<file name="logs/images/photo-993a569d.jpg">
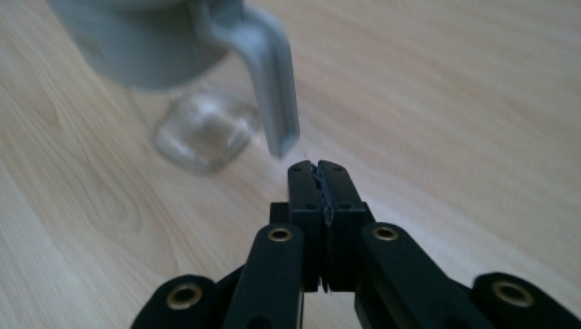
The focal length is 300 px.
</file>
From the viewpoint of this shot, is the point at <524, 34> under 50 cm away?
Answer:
yes
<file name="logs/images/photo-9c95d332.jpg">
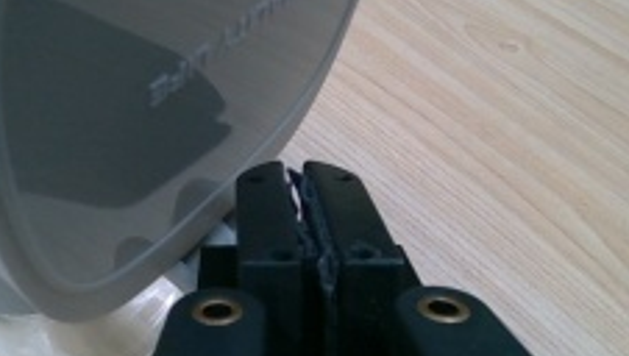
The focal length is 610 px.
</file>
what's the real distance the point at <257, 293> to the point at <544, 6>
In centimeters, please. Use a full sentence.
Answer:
distance from the point at <257, 293> to the point at <544, 6> is roughly 30.3 cm
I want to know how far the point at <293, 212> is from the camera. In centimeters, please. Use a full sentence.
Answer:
Looking through the camera, the point at <293, 212> is about 9.3 cm away.
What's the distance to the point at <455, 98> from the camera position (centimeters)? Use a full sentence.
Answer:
Measured from the camera, the point at <455, 98> is 28.1 cm away.
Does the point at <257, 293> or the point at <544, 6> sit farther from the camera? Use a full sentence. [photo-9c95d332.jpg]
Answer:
Ranking the point at <257, 293> and the point at <544, 6> by depth, the farther comes out as the point at <544, 6>.
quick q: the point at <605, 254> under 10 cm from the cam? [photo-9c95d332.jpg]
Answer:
no
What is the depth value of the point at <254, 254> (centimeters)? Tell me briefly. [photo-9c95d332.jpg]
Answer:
The point at <254, 254> is at a depth of 8.0 cm.
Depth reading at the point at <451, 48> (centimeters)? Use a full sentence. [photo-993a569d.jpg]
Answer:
Looking through the camera, the point at <451, 48> is about 25.3 cm away.
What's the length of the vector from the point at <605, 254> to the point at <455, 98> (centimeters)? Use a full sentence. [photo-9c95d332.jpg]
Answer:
The distance separating the point at <605, 254> and the point at <455, 98> is roughly 8.8 cm.
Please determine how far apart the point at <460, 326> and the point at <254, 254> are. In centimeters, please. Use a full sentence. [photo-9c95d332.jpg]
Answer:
Between the point at <460, 326> and the point at <254, 254>, the distance is 2.7 cm.
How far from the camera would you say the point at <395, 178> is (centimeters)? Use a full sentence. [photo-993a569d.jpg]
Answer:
The point at <395, 178> has a depth from the camera of 18.3 cm.
